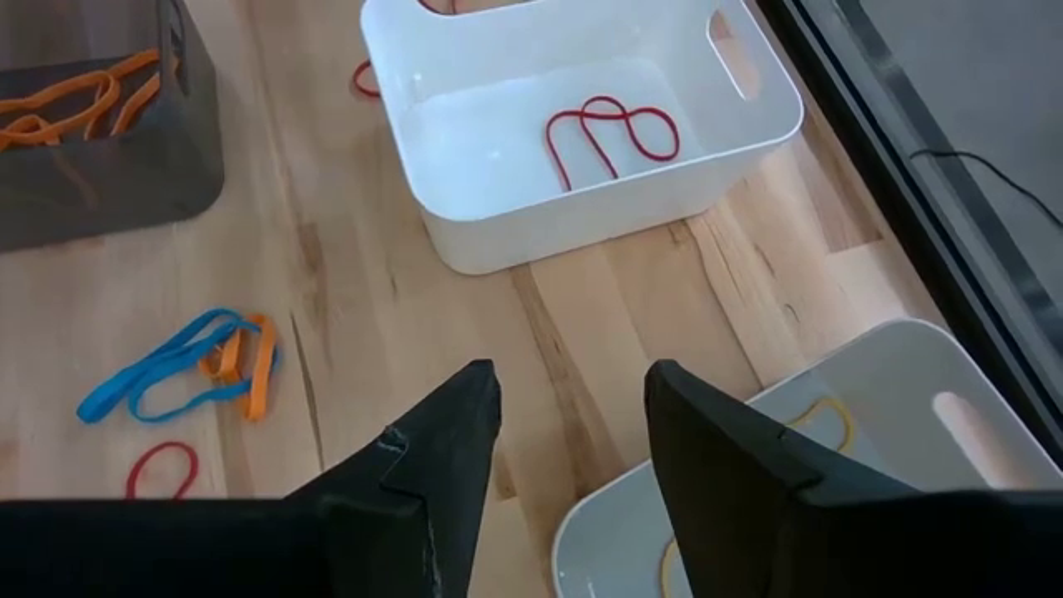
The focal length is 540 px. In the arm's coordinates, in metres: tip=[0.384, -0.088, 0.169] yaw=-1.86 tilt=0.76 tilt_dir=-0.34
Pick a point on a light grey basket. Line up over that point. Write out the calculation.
Light grey basket: at (899, 414)
Spot straight below the gripper: (533, 470)
Gap right in the image ≈ 0.177 m
Gap up in the image ≈ 0.025 m
Image right, in the arm's axes = (cos(yaw), sin(yaw)) = (cos(-1.86), sin(-1.86)) = (-0.285, -0.958)
Image up, in the arm's axes = (-sin(yaw), cos(yaw)) = (0.958, -0.285)
Move = gap right × image right + gap up × image up = 0.177 × (-0.285, -0.958) + 0.025 × (0.958, -0.285) = (-0.026, -0.177) m
Goal = tip + move = (0.384, -0.088) + (-0.026, -0.177) = (0.358, -0.265) m
Length of the move = √((-0.026)² + (-0.177)²) = 0.179 m
Lined up before the move (within 0.02 m)? 0.179 ≥ 0.02, so no
